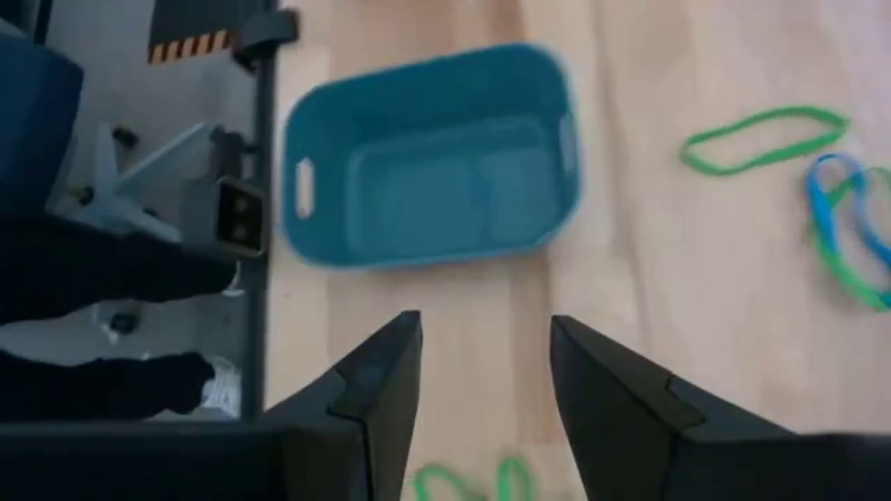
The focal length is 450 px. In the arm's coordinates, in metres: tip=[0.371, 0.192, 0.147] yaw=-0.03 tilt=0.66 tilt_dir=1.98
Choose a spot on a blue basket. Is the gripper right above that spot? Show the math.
Blue basket: pixel (433, 153)
Spot straight below the gripper: (549, 344)
Gap right in the image ≈ -0.067 m
Gap up in the image ≈ 0.119 m
Image right, in the arm's axes = (cos(yaw), sin(yaw)) = (cos(-0.03), sin(-0.03)) = (1.000, -0.030)
Image up, in the arm's axes = (-sin(yaw), cos(yaw)) = (0.030, 1.000)
Move = gap right * image right + gap up * image up = -0.067 * (1.000, -0.030) + 0.119 * (0.030, 1.000) = (-0.063, 0.121) m
Target = tip + move = (0.371, 0.192) + (-0.063, 0.121) = (0.308, 0.313) m
Distance to move = sqrt((-0.063)^2 + 0.121^2) = 0.136 m
Lined up (within 0.02 m)? 0.136 >= 0.02, so no
